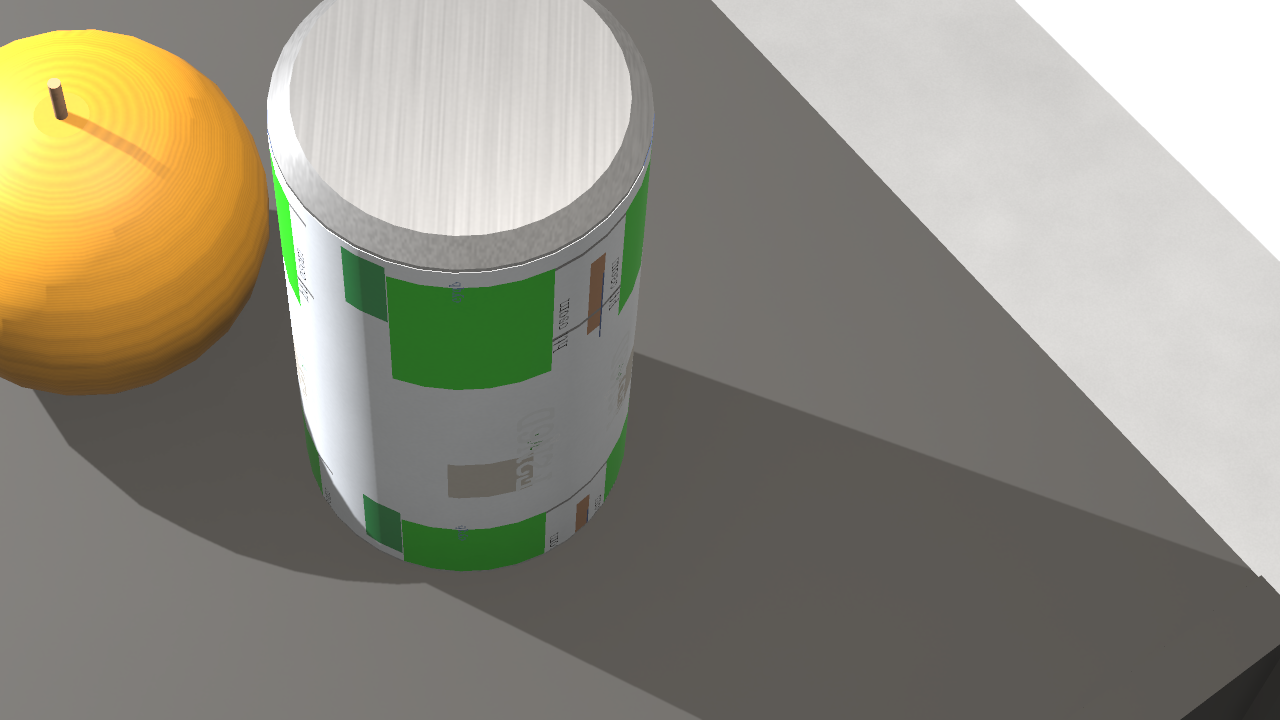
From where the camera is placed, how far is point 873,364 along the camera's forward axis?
57.3 centimetres

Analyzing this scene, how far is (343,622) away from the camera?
0.54 meters

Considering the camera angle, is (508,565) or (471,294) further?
(508,565)

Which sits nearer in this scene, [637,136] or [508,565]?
[637,136]

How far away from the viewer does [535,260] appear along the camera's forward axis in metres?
0.44

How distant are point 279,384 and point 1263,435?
1.297 feet

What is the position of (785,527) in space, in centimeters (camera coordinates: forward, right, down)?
(55.2, 3.0, 3.4)

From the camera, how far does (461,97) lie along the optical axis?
1.488ft

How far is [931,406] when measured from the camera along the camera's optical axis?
1.865 ft

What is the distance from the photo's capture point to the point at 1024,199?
890 mm

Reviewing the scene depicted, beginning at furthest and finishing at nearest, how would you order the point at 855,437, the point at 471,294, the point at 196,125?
the point at 855,437, the point at 196,125, the point at 471,294

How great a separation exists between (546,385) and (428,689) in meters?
0.08

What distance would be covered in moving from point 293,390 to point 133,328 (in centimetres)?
5.3

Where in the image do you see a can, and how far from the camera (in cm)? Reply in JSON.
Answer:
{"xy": [462, 265], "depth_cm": 44.1}

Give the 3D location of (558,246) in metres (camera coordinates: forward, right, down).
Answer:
(0.444, -0.014, -0.019)

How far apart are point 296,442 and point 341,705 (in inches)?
2.36

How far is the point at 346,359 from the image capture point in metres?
0.48

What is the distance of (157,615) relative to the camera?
536mm
